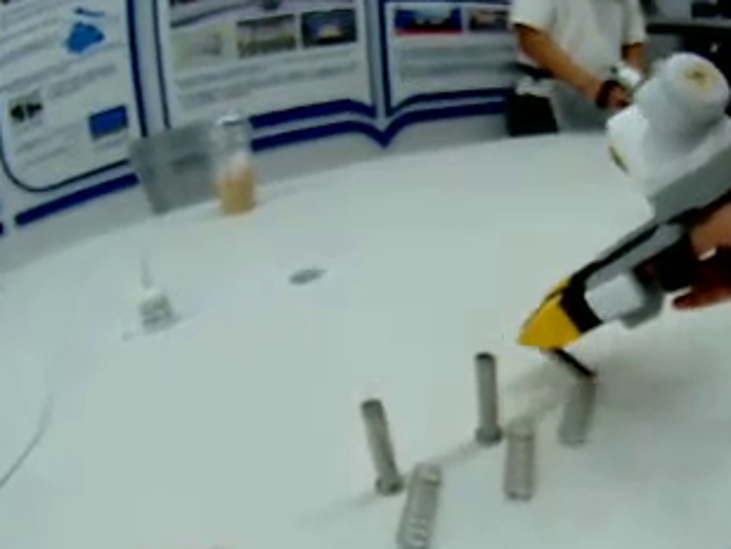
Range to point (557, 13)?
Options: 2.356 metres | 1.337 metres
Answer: 1.337 metres
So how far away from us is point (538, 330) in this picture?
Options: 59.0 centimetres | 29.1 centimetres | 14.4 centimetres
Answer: 29.1 centimetres
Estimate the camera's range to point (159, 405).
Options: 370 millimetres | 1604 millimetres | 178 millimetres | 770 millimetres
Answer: 370 millimetres
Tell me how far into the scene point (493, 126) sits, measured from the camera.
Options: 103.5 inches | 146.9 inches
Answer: 103.5 inches
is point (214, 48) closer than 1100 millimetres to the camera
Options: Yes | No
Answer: No
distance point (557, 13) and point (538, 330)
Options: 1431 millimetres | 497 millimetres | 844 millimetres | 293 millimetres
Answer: 1431 millimetres
